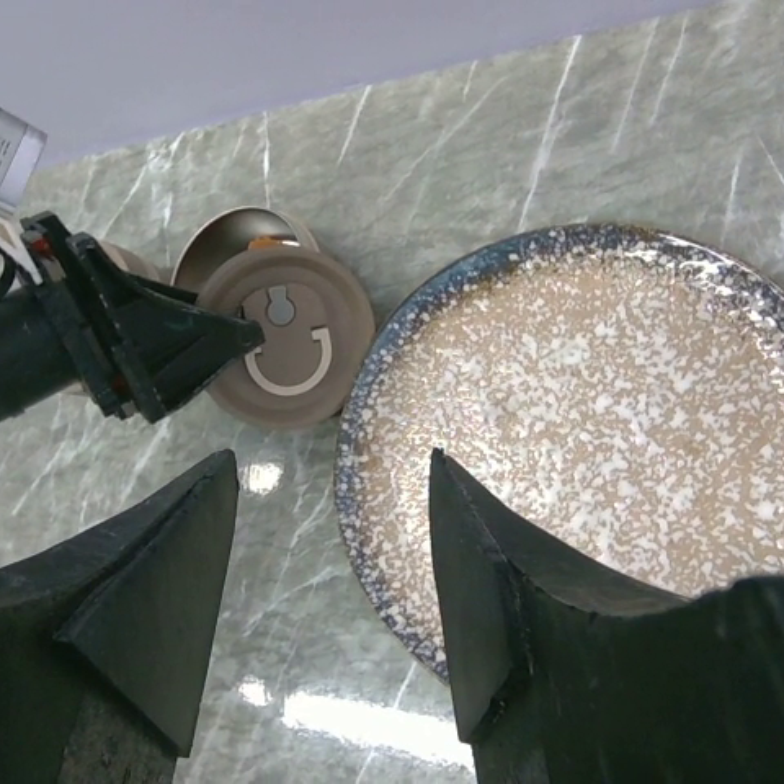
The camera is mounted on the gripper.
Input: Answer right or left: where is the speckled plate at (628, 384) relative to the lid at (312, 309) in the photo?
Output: right
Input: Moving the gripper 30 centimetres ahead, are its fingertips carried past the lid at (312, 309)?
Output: yes
